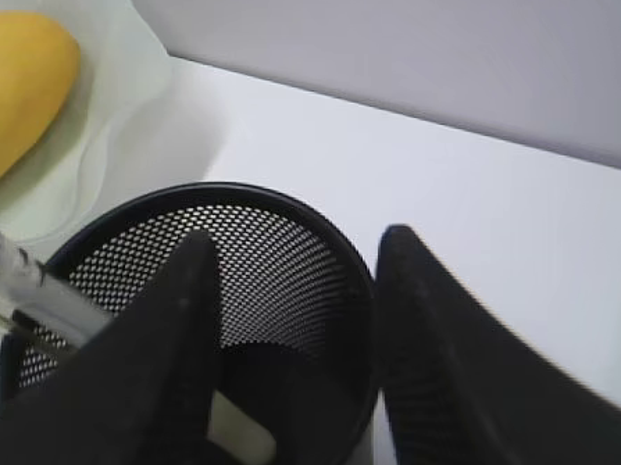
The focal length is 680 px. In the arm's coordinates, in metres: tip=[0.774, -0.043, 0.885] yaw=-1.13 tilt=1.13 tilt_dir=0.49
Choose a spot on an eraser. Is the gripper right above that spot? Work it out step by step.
Eraser: at (236, 433)
Where the gripper would land: (334, 456)
Offset right in the image ~ -0.024 m
Offset up in the image ~ -0.002 m
Image right, in the arm's axes = (cos(yaw), sin(yaw)) = (cos(-1.13), sin(-1.13)) = (0.427, -0.904)
Image up, in the arm's axes = (-sin(yaw), cos(yaw)) = (0.904, 0.427)
Move = offset right * image right + offset up * image up = -0.024 * (0.427, -0.904) + (-0.002) * (0.904, 0.427) = (-0.012, 0.021) m
New position = tip + move = (0.774, -0.043) + (-0.012, 0.021) = (0.762, -0.022) m
Distance to move = sqrt((-0.012)**2 + 0.021**2) = 0.024 m
Lined up (within 0.02 m)? 0.024 >= 0.02, so no
